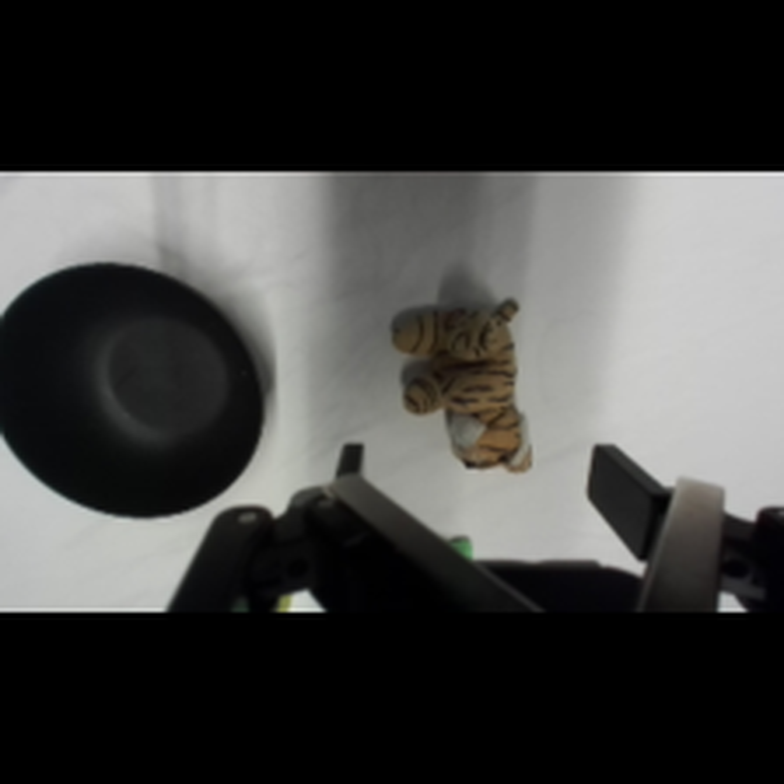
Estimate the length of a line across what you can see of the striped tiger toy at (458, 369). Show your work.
Physical size ≈ 13.4 cm
Opposite edges: (452, 301), (468, 468)
Apparent size = √((468 − 452)² + (468 − 301)²) = 168 px
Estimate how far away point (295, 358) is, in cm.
34.1
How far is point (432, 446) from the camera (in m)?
0.372
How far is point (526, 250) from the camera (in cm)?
33.1
